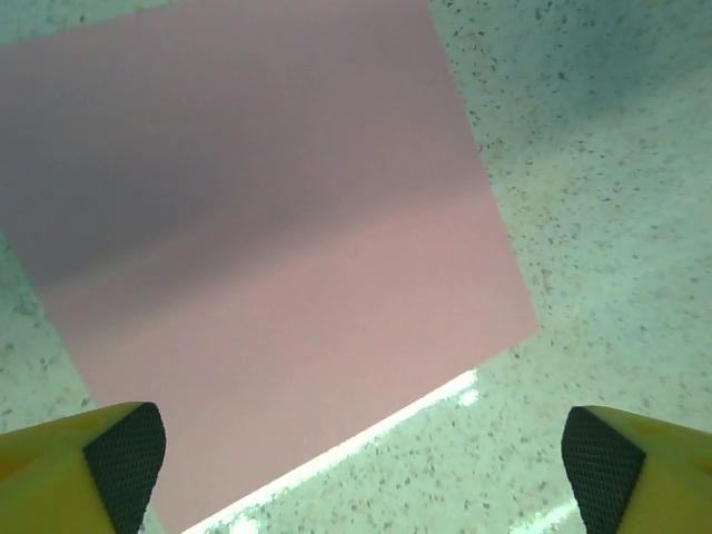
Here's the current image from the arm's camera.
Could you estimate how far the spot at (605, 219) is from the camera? Depth: 22.9 cm.
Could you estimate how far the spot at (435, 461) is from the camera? Depth: 20.4 cm.
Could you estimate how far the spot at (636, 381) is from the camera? Depth: 24.1 cm.
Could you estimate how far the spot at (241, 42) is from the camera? Depth: 17.0 cm.
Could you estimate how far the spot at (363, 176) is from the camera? Depth: 18.7 cm.
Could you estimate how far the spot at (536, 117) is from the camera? Depth: 21.3 cm.
